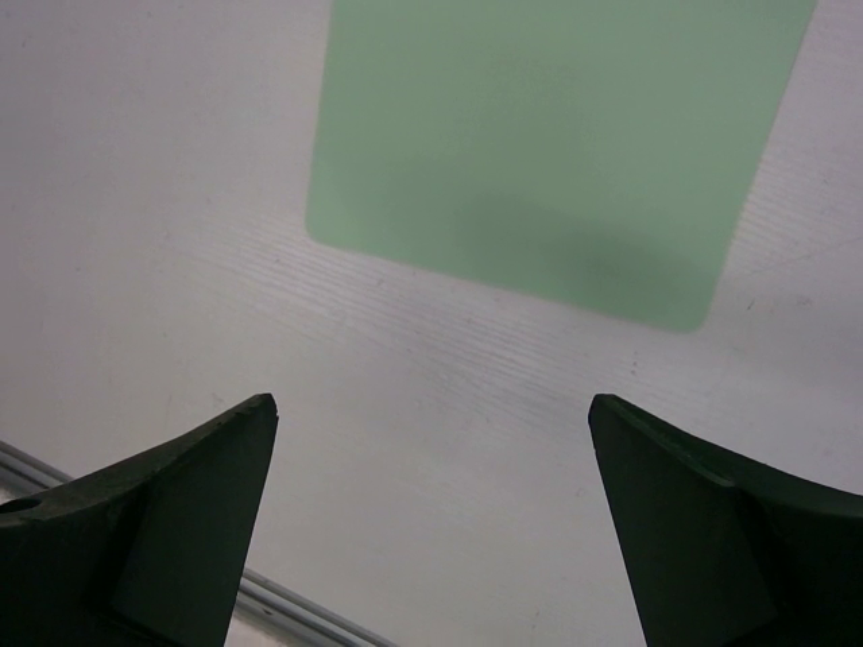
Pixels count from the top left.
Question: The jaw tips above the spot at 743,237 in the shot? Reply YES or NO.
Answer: NO

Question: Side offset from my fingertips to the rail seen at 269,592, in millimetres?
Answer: left 116 millimetres

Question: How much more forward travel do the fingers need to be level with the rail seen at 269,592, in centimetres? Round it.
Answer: 3 centimetres

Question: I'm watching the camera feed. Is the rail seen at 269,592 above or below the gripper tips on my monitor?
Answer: below

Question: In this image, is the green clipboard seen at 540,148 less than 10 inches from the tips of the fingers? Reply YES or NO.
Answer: YES

